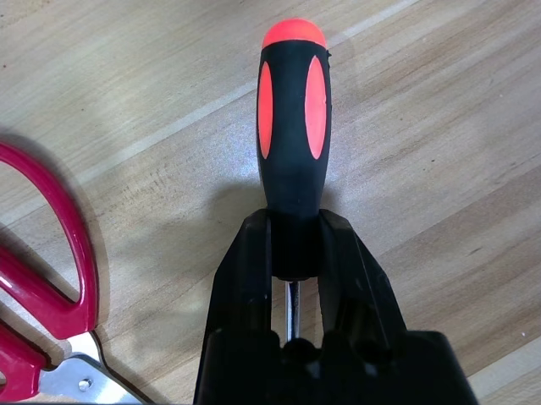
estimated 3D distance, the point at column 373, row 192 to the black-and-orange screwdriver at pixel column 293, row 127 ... 1.7in.
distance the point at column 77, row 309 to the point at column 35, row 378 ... 1.2in.
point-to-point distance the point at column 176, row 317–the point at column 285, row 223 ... 2.2in.
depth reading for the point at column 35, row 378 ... 4.8in.
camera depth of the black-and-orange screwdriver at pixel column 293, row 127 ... 4.0in.
